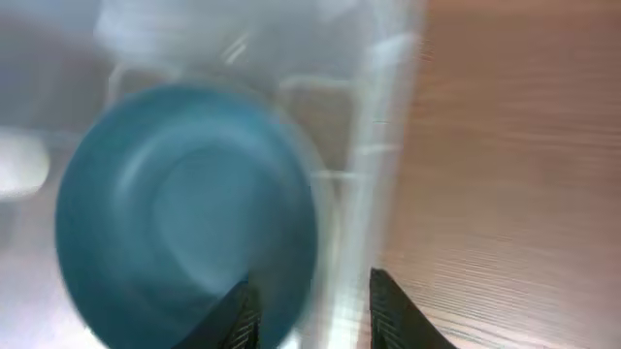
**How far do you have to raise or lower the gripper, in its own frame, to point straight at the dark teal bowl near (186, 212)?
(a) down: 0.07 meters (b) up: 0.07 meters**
a

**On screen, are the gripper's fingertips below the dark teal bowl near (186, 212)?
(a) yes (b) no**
a

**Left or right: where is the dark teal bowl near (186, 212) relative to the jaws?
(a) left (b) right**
a

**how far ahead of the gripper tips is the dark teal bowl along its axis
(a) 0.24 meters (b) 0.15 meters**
b

